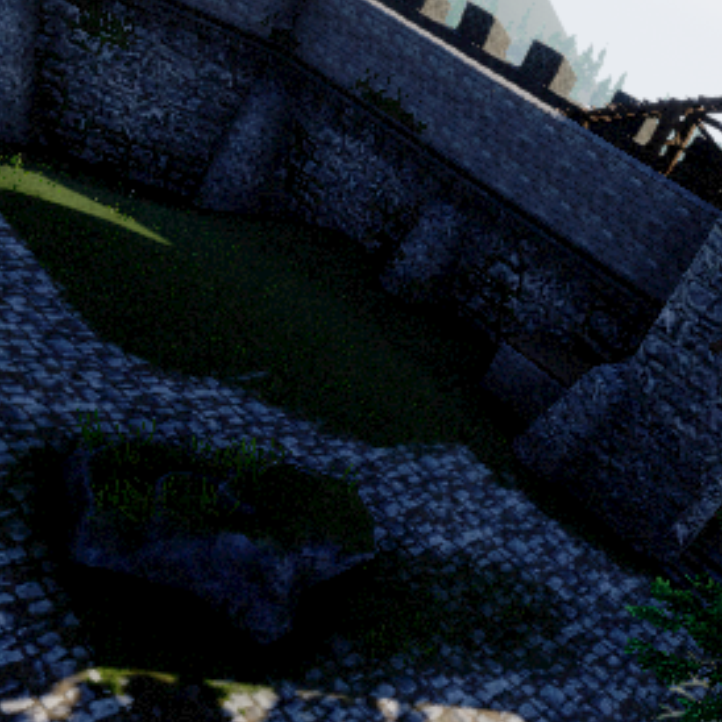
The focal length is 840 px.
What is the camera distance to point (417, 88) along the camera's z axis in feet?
86.1

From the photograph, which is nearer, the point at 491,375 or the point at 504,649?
the point at 504,649

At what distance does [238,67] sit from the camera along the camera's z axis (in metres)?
30.5

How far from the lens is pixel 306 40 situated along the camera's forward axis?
29.0 meters

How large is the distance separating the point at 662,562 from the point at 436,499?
5925 millimetres

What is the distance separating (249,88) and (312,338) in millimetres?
12857

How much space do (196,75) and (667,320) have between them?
19327 mm

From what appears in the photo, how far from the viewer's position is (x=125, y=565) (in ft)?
40.1

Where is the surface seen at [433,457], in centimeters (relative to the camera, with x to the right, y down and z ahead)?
(172, 224, 1883)

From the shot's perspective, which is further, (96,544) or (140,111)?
(140,111)

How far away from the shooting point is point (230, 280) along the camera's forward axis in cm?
2299

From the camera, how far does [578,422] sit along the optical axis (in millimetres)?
19649

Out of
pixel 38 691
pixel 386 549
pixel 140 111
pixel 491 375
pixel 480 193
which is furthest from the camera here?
pixel 140 111

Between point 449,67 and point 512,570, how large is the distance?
50.8 ft

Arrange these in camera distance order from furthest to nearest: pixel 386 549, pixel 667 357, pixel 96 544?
pixel 667 357
pixel 386 549
pixel 96 544

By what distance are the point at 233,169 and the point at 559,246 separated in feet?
40.9

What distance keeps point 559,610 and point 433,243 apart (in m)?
13.1

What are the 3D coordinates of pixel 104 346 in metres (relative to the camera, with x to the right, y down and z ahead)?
(-5.06, -0.17, 17.87)

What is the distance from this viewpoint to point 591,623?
15952 mm

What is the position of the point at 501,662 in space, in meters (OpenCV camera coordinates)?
(2.53, 5.36, 14.21)

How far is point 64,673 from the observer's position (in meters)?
11.0

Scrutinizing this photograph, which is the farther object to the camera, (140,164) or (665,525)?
(140,164)

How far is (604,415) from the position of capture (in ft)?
63.6
